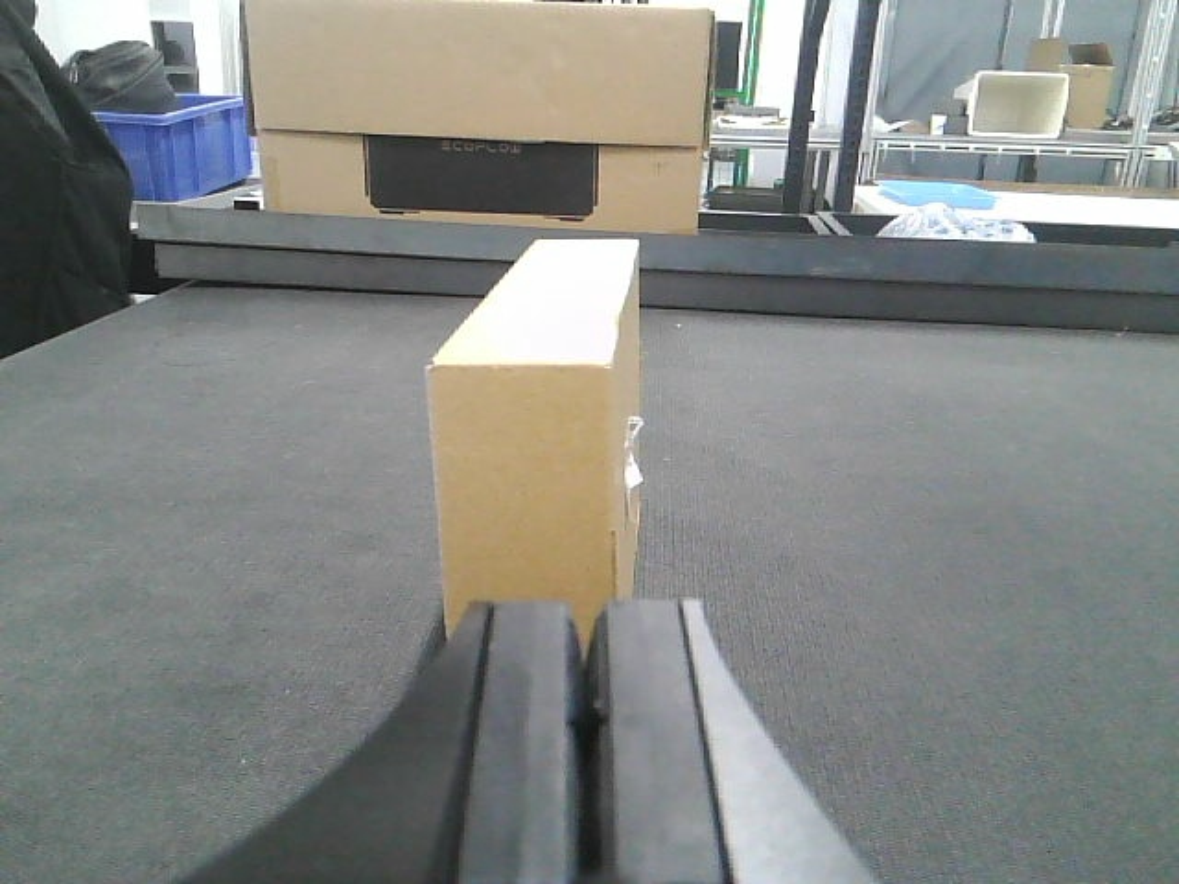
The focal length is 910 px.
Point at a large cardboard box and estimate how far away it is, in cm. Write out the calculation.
Position in the image: (479, 109)
Endpoints: (254, 102), (708, 122)
Size in pixels = sqrt((708 - 254)^2 + (122 - 102)^2) = 454 px
True size: about 45.7 cm
Distance = focal length * true size / size in pixels = 910 * 45.7 / 454 = 91.6 cm
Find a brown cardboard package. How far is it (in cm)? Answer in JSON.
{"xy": [542, 428], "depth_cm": 27.4}
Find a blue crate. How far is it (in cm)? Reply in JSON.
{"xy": [175, 142], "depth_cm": 157.6}
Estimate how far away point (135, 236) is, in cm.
118.5
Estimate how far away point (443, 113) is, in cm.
91.7
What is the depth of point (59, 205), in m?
1.052
